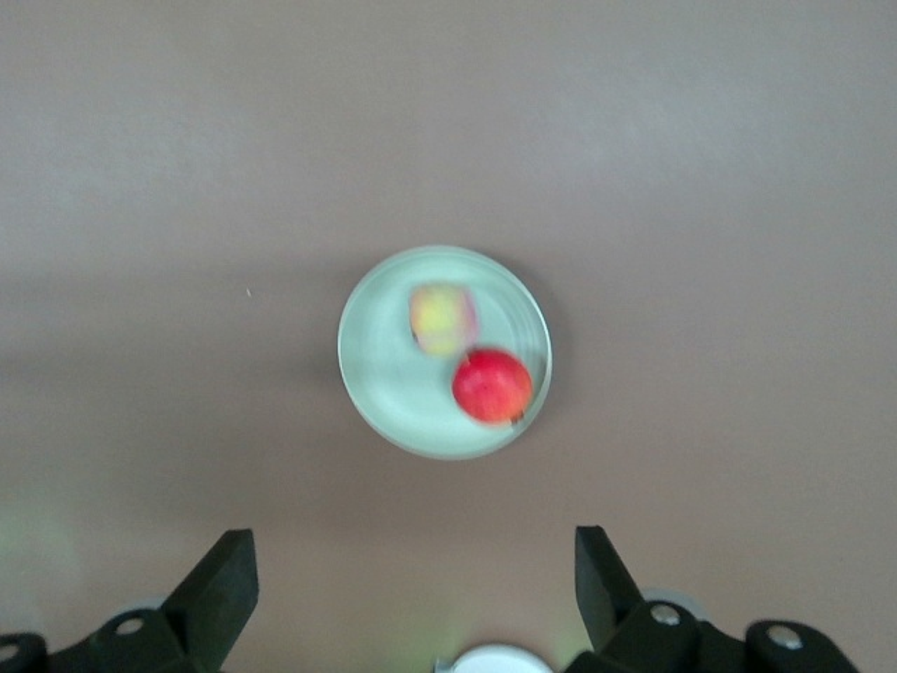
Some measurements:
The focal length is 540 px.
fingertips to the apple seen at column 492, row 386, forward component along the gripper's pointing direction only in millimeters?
346mm
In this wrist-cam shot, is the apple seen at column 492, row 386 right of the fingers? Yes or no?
yes
